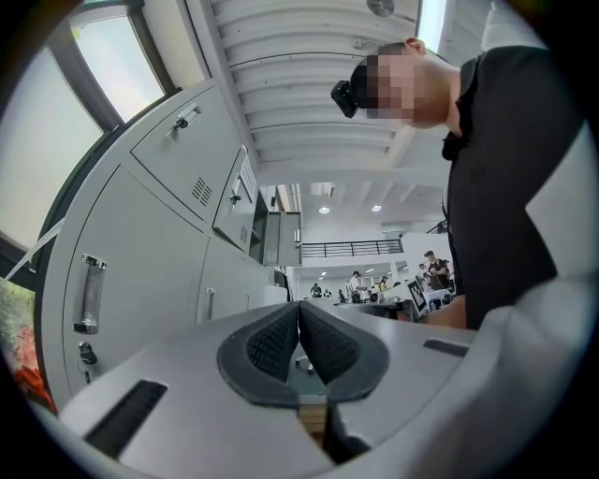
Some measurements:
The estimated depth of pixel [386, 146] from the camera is 151.7 centimetres.
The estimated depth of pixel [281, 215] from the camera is 106.3 centimetres.
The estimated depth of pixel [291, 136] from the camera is 148.8 centimetres.
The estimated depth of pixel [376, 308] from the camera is 17.3 centimetres.
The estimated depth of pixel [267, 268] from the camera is 94.2 centimetres.
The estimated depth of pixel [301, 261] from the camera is 93.0 centimetres.
